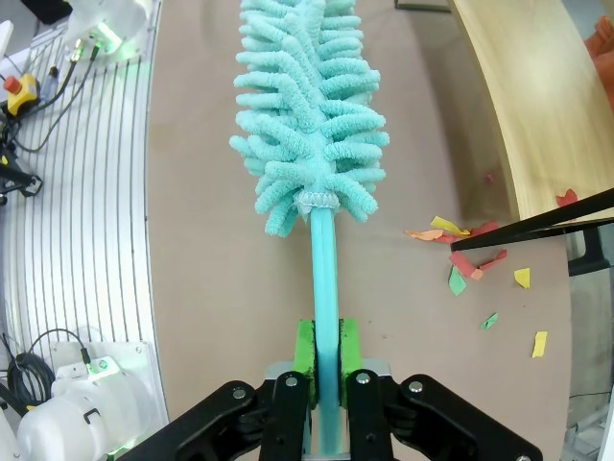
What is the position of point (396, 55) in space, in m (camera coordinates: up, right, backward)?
(0.273, 0.137, -0.458)

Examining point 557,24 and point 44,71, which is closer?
point 557,24

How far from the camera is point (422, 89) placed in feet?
1.48

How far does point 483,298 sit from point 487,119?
0.848ft

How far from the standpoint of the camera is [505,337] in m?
0.41

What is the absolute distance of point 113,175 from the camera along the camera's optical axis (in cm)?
59.0

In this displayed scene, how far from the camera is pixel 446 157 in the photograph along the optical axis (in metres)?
0.44

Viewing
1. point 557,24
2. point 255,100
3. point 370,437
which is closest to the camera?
point 370,437

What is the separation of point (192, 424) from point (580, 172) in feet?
1.25

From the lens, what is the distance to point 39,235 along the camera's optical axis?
578 millimetres

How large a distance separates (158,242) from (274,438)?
40.3cm

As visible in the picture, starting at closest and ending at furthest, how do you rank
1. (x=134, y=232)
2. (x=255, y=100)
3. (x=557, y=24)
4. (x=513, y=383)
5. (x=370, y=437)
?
(x=370, y=437) < (x=255, y=100) < (x=557, y=24) < (x=513, y=383) < (x=134, y=232)

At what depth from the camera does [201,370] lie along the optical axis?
41.5 cm

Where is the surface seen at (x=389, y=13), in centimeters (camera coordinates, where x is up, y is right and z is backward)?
(36.1, 13.7, -46.8)

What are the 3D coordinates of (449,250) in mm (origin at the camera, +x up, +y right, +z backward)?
(-16, 187, -425)

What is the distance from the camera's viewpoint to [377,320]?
16.44 inches

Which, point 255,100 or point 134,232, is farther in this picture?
point 134,232

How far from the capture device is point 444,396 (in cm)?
9.3

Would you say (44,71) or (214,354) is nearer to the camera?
(214,354)

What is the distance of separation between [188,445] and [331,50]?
160 mm

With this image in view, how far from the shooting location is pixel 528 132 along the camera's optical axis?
275mm

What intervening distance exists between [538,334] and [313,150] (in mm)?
465

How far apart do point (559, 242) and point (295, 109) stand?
48.4 cm
